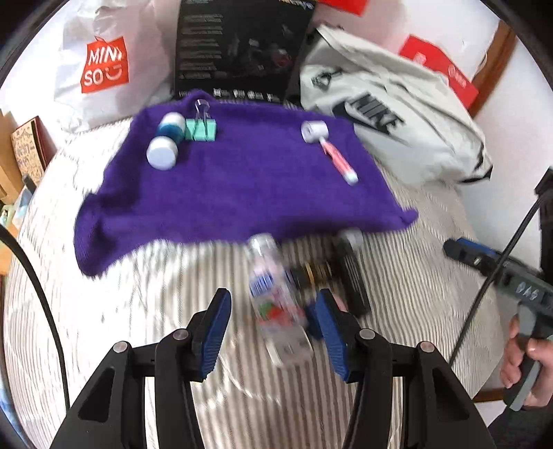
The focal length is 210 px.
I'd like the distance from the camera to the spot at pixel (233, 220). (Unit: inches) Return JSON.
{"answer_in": 6.7}
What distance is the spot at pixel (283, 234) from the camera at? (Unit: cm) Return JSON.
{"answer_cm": 19.6}
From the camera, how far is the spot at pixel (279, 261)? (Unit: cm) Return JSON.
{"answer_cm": 16.8}
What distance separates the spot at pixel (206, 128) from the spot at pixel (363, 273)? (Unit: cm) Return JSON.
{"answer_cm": 26.4}
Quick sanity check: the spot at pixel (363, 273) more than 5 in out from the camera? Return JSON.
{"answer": true}
